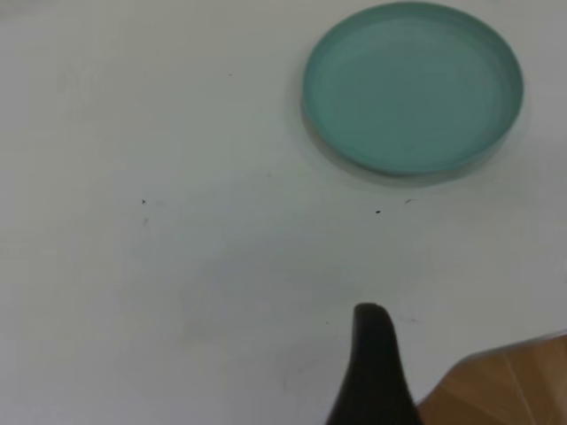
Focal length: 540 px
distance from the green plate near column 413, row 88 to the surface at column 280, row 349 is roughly 27.8 cm
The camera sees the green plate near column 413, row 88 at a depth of 52.4 cm.
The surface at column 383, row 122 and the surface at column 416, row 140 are 3.6 cm apart.
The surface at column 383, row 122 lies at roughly 51.0 cm from the camera.
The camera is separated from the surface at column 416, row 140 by 50.0 cm.
